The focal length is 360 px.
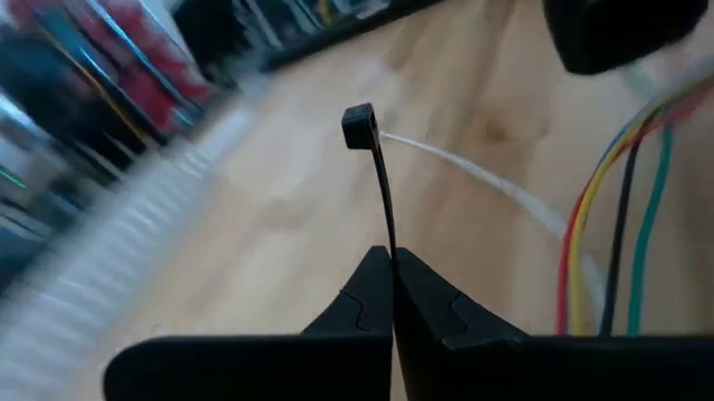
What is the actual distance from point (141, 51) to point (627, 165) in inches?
116.66

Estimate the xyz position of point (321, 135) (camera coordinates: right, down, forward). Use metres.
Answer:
(-0.034, -0.061, 0.322)

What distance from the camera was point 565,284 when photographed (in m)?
0.127

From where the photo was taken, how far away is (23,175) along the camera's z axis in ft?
6.683

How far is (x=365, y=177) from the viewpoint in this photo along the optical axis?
0.238 m

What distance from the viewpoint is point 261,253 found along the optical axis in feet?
0.763

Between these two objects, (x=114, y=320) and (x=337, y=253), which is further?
(x=114, y=320)

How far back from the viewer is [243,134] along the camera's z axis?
43.8cm

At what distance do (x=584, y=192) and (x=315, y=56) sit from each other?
1.593 ft

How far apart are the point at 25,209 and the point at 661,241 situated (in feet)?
9.162

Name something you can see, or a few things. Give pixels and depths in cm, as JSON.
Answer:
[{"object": "single ziptie", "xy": [359, 129], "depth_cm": 8.8}]

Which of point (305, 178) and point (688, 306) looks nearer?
point (688, 306)

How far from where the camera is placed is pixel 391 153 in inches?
9.64

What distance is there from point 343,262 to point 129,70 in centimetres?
282.5

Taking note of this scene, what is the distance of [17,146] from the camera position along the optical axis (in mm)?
2024

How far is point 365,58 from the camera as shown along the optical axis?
0.422 meters

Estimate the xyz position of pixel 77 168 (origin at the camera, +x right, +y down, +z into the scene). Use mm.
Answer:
(-1746, -217, 2210)

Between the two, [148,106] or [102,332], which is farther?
[148,106]
